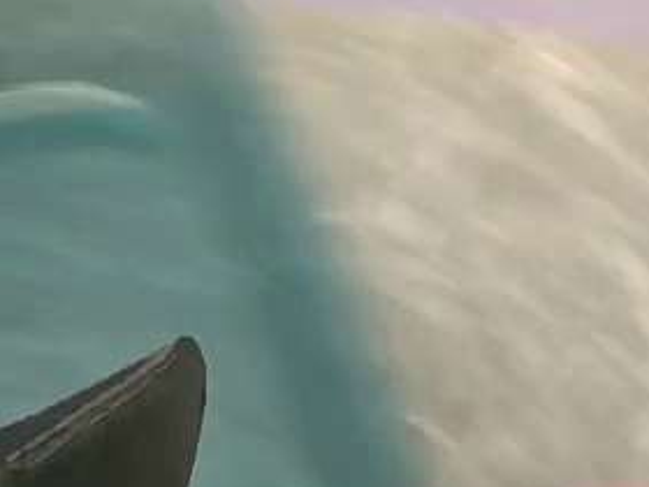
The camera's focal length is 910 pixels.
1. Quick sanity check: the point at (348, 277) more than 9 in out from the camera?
yes
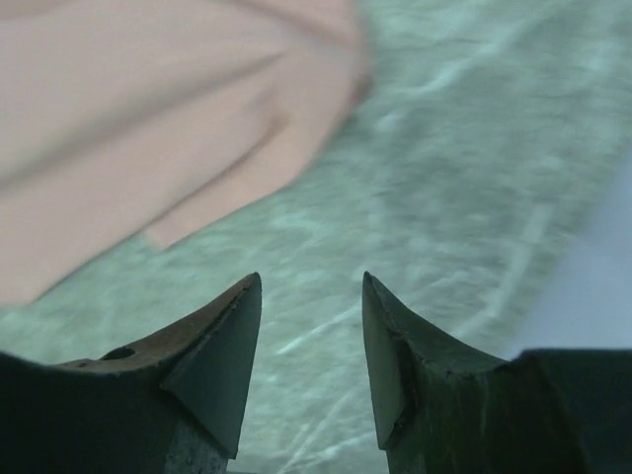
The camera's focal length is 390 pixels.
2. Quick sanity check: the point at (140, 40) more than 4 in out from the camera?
yes
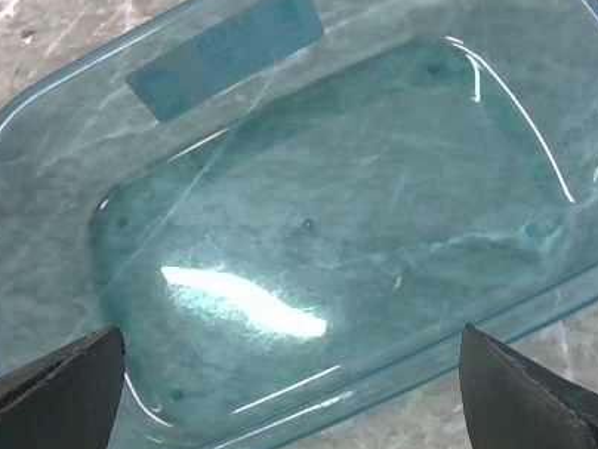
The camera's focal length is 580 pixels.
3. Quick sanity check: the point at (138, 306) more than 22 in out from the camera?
no
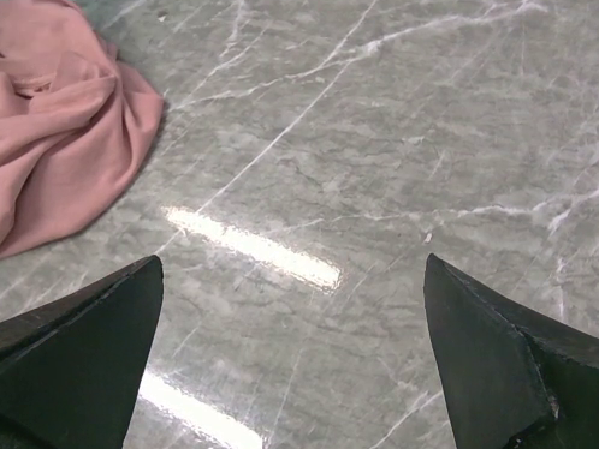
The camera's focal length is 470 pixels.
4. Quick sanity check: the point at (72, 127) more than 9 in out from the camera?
yes
